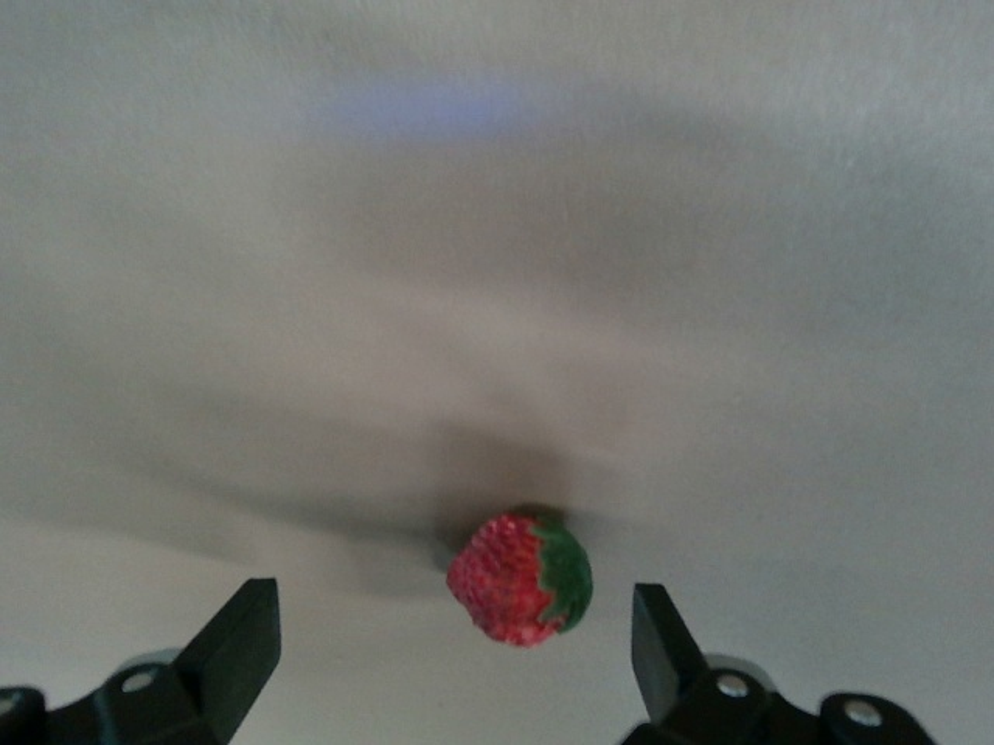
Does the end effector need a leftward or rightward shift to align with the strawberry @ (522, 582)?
I'm going with right.

